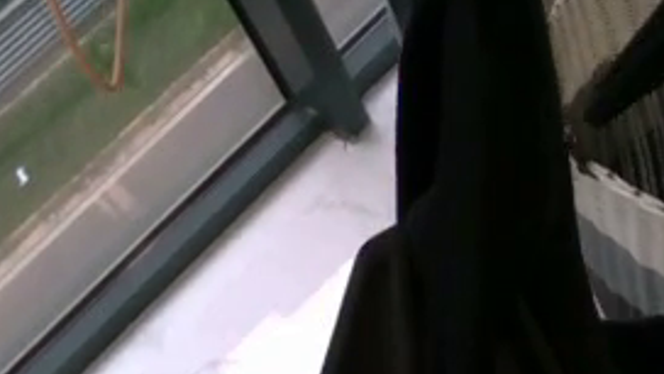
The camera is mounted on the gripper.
- sensor-to-spot at pixel x=596, y=191 distance: 3 feet
- the spot at pixel x=167, y=301 distance from viewpoint: 5 feet
- shallower of the spot at pixel x=76, y=243 and the spot at pixel x=589, y=72: the spot at pixel x=589, y=72
